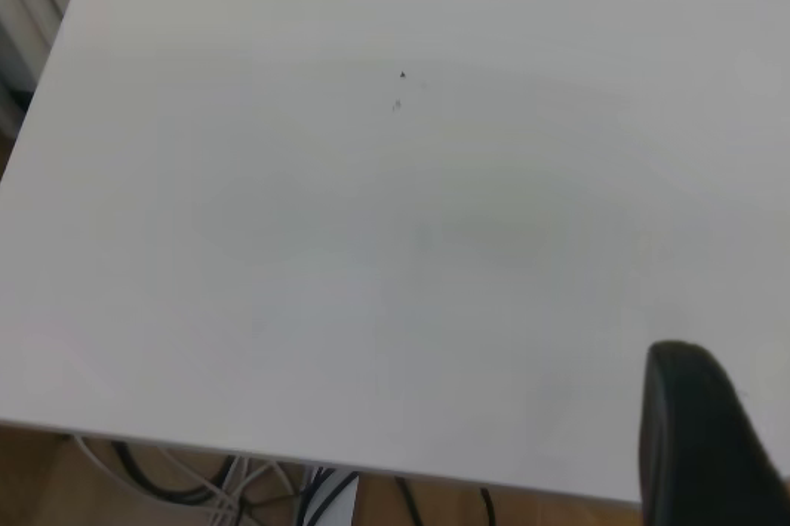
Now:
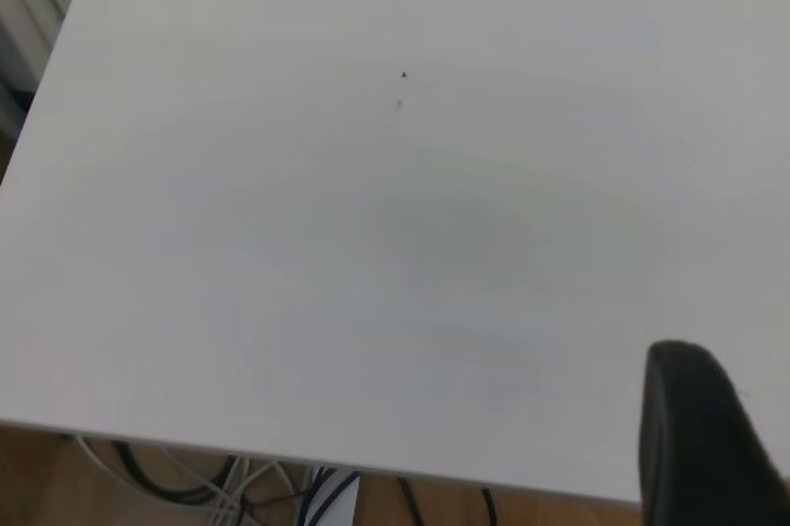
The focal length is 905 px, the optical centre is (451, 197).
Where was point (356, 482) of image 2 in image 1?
[355, 482]
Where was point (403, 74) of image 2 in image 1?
[402, 74]
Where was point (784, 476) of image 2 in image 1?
[784, 476]
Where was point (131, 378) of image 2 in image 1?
[128, 378]
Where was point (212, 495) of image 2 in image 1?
[211, 495]
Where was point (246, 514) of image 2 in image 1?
[245, 514]
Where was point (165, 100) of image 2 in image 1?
[163, 99]
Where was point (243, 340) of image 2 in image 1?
[241, 340]
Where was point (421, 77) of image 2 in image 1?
[419, 77]
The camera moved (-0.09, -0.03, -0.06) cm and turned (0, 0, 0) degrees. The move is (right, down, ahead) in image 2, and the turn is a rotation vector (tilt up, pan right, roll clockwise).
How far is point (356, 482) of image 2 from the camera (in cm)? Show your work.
In image 1: (355, 482)
Lens distortion: small
Corrected for the turn = (355, 482) rotated by (0, 0, 0) degrees = (355, 482)
Shift in x = 355 - 356 = -1 px, too small to triangulate
Estimated depth ~ 133.8 cm
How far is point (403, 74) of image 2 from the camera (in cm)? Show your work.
In image 1: (402, 74)
Lens distortion: small
Corrected for the turn = (402, 74) rotated by (0, 0, 0) degrees = (402, 74)
Shift in x = 402 - 403 = -1 px, too small to triangulate
Estimated depth ~ 55.6 cm
